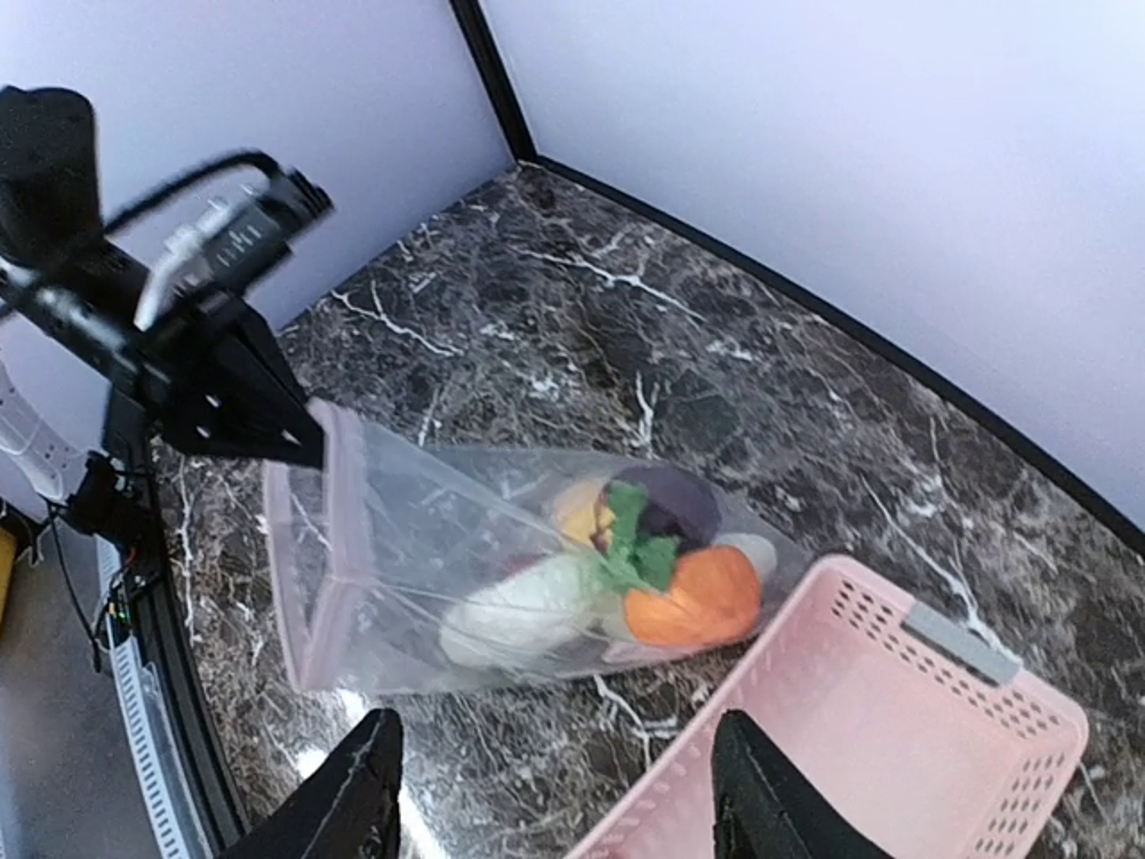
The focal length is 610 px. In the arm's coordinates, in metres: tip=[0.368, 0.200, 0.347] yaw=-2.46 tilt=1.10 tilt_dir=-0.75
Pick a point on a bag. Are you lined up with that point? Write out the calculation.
Bag: pixel (578, 595)
Where the gripper would land if lowered vertically: (691, 794)
Error right in the picture ≈ -0.047 m
Error up in the picture ≈ 0.110 m
Picture right, in the arm's axes = (cos(yaw), sin(yaw)) = (cos(-2.46), sin(-2.46)) = (-0.777, -0.630)
Picture up, in the arm's axes = (-sin(yaw), cos(yaw)) = (0.630, -0.777)
Move = error right · picture right + error up · picture up = -0.047 · (-0.777, -0.630) + 0.110 · (0.630, -0.777) = (0.106, -0.056) m
Target = tip + move = (0.368, 0.200) + (0.106, -0.056) = (0.474, 0.144) m
Distance to move = √(0.106² + (-0.056)²) = 0.120 m
Lined up (within 0.02 m)? 0.120 ≥ 0.02, so no
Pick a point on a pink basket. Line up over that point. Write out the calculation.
Pink basket: pixel (943, 761)
Where the gripper would land if lowered vertically: (691, 794)
Error right in the picture ≈ 0.174 m
Error up in the picture ≈ -0.008 m, ignoring height (the point only appears above the landing spot because of the viewpoint)
Picture right, in the arm's axes = (cos(yaw), sin(yaw)) = (cos(-2.46), sin(-2.46)) = (-0.777, -0.630)
Picture up, in the arm's axes = (-sin(yaw), cos(yaw)) = (0.630, -0.777)
Move = error right · picture right + error up · picture up = 0.174 · (-0.777, -0.630) + (-0.008) · (0.630, -0.777) = (-0.140, -0.103) m
Target = tip + move = (0.368, 0.200) + (-0.140, -0.103) = (0.228, 0.097) m
Distance to move = √((-0.140)² + (-0.103)²) = 0.174 m
Already lined up (within 0.02 m)? 0.174 ≥ 0.02, so no
